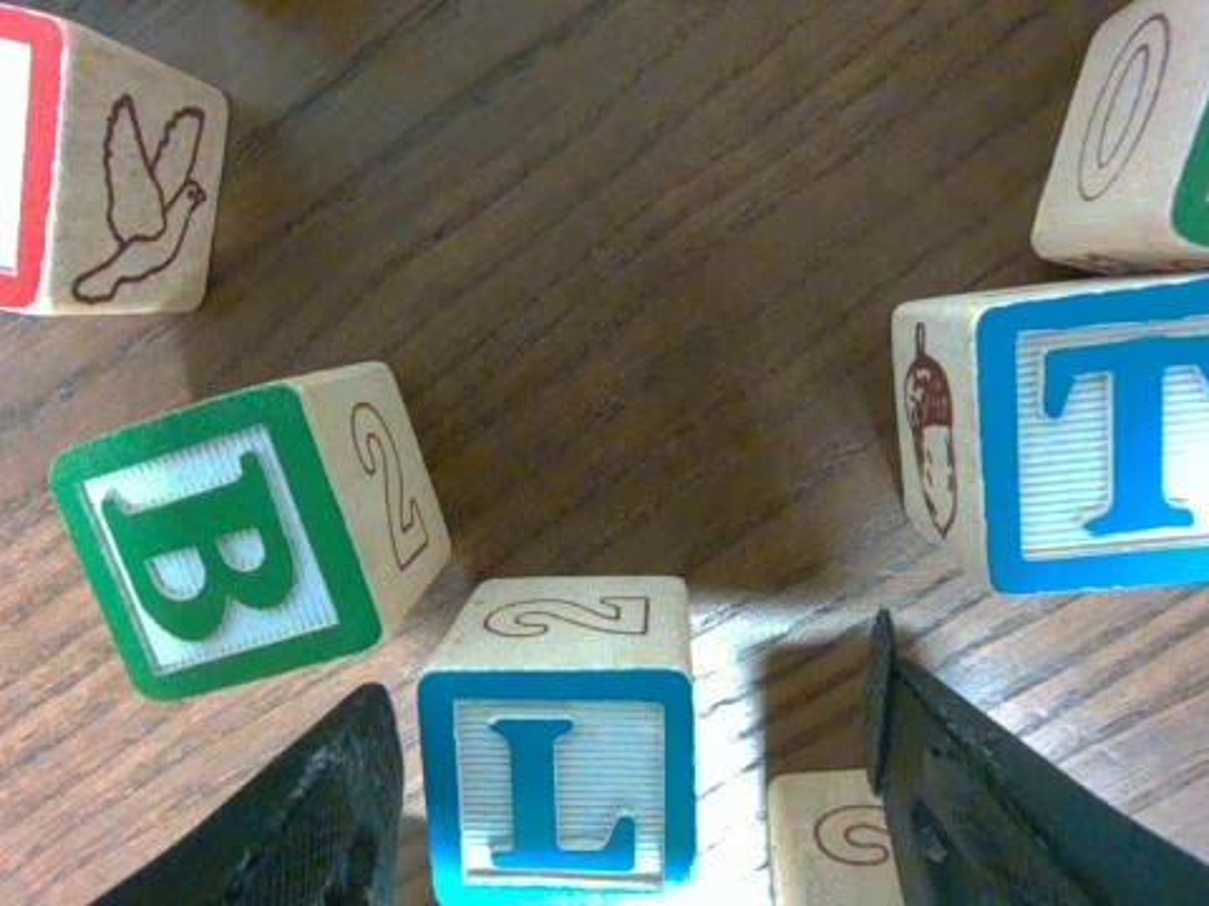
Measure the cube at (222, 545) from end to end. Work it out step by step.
True span ≈ 3.9 cm
Edges: (94, 589), (426, 478)
Span in pixels = √((426 − 94)² + (589 − 478)²) = 350 px
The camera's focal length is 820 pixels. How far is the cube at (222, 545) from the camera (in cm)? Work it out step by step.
Depth = focal length × true span ÷ span in pixels = 820 × 3.9 ÷ 350 = 9.1 cm
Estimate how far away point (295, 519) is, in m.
0.084
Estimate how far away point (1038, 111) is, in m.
0.102
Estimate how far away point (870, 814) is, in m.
0.107
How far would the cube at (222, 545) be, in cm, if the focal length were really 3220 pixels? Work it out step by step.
Depth = focal length × true span ÷ span in pixels = 3220 × 3.9 ÷ 350 = 35.9 cm
